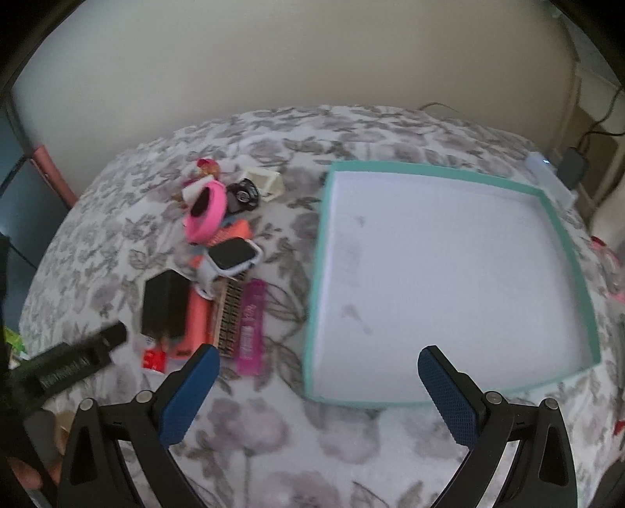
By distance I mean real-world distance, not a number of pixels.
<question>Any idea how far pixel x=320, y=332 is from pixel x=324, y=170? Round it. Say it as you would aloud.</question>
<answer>eight inches</answer>
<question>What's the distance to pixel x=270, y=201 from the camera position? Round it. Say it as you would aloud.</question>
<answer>eleven inches</answer>
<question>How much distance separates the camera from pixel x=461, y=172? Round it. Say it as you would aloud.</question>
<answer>nine inches</answer>
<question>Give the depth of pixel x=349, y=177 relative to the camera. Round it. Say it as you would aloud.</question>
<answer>ten inches</answer>
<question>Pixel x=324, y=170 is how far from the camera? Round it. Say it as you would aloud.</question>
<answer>eleven inches</answer>
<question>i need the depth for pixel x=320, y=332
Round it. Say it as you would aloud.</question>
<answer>seven inches</answer>
